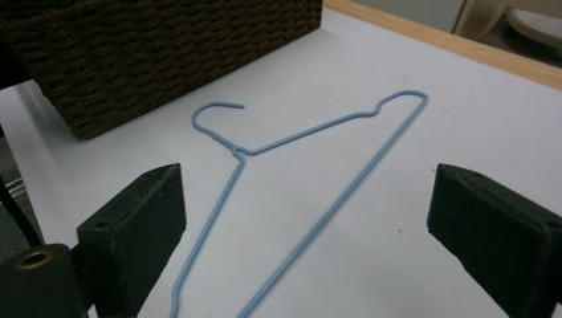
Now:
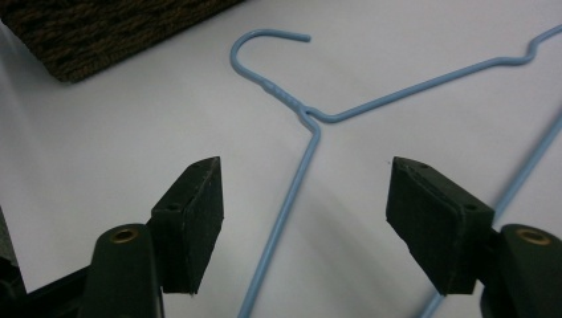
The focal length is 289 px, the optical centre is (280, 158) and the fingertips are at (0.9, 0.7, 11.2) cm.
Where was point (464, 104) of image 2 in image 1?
[334, 140]
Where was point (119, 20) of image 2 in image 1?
[121, 100]
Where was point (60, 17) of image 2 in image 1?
[85, 100]
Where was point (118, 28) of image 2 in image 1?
[120, 105]
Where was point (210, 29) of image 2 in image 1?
[179, 103]
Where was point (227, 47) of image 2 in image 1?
[190, 113]
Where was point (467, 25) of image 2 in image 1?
[342, 94]
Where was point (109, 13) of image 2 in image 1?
[115, 96]
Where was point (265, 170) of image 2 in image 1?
[208, 185]
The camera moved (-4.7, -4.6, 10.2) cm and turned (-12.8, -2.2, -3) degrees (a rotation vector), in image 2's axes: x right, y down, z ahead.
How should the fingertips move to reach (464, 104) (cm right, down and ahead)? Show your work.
In image 1: (334, 140)
Lens distortion: small
Corrected for the turn = (334, 140) rotated by (12.8, 2.2, 3) degrees = (351, 76)
Disparity in x = 351 - 464 = -113 px
Pixels from centre = 351 - 280 = 71 px
Depth = (focal length × move right - pixels from centre × move ahead) / disparity = (289 × (-4.7) - 71 × 10.2) / (-113) = (-1358.3 - 724.2) / (-113) = -2082.5 / (-113) = 18.4 cm
Right of the camera = (x - centre x) × depth / focal length = (464 - 280) × 18.4 / 289 = 11.7 cm
Down from the camera = (y - centre y) × depth / focal length = (104 - 158) × 18.4 / 289 = -3.4 cm
Offset = (right, down, depth) - fingertips = (11.7, -3.4, 18.4) - (0.9, 0.7, 11.2) = (10.8, -4.1, 7.2) cm
If I closed now, would that point be between the fingertips? no
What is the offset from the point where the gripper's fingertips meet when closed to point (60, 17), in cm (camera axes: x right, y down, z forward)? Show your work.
In image 1: (85, 100)
Lens distortion: small
Corrected for the turn = (85, 100) rotated by (12.8, 2.2, 3) degrees = (92, 20)
Disparity in x = 92 - 60 = 32 px
Pixels from centre = 92 - 280 = -188 px
Depth = (focal length × move right - pixels from centre × move ahead) / disparity = (289 × (-4.7) - (-188) × 10.2) / 32 = (-1358.3 - (-1917.6)) / 32 = 559.3 / 32 = 17.5 cm
Right of the camera ≈ -13.5 cm
Down from the camera ≈ -8.6 cm
Offset = (right, down, depth) - fingertips = (-13.5, -8.6, 17.5) - (0.9, 0.7, 11.2) = (-14.4, -9.3, 6.3) cm
If I closed now, would that point be between the fingertips? no
